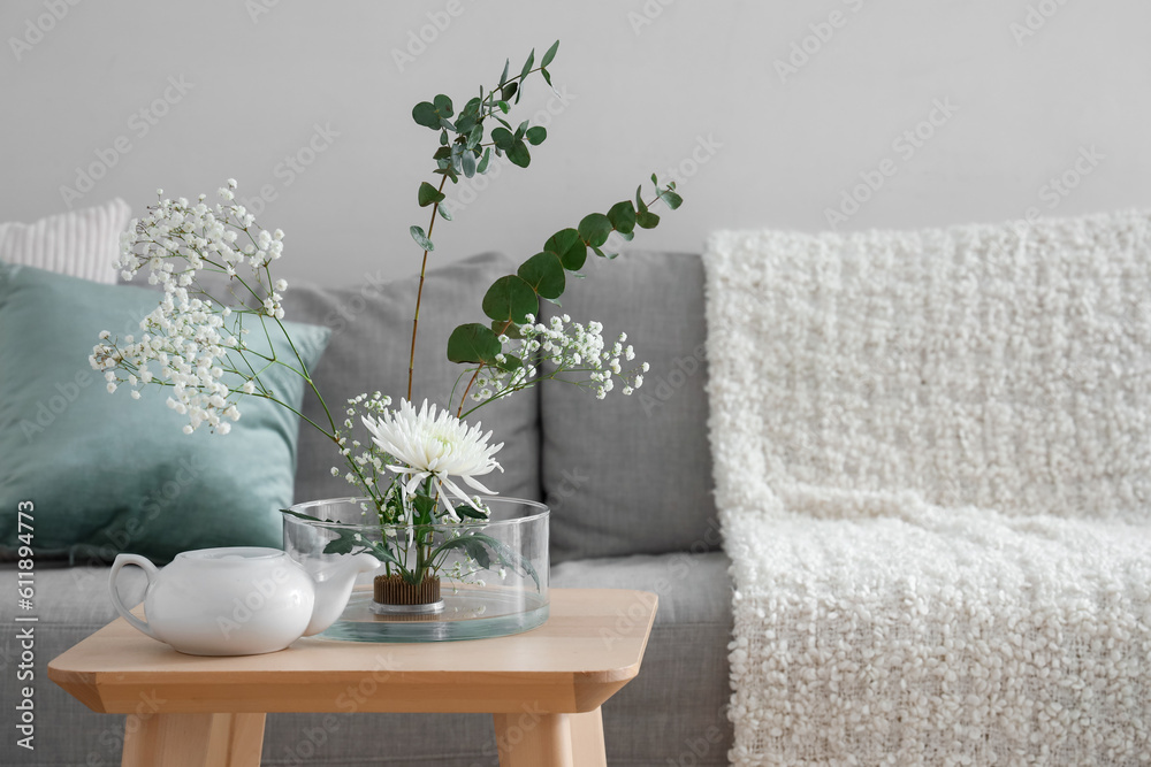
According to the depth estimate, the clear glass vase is 3.8 feet from the camera.
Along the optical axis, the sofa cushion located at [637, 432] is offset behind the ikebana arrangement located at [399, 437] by 2.7 feet.
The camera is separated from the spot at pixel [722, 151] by 7.4 feet.
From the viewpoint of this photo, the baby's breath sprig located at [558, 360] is 3.9 feet away.
